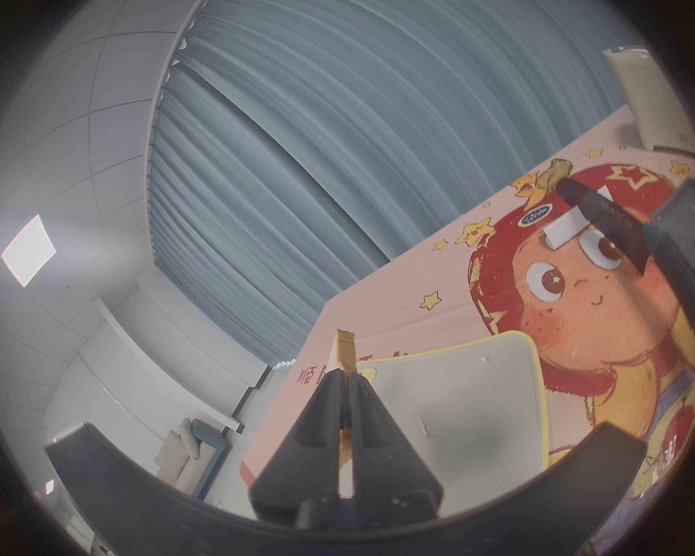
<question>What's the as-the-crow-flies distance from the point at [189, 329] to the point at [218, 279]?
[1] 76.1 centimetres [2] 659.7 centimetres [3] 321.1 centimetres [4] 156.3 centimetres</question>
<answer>4</answer>
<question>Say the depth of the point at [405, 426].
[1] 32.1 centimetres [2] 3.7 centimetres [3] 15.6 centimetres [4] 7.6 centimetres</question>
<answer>3</answer>
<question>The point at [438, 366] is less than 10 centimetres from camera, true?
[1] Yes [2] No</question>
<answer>2</answer>
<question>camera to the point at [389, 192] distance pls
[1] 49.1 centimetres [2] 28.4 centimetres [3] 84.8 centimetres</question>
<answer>3</answer>
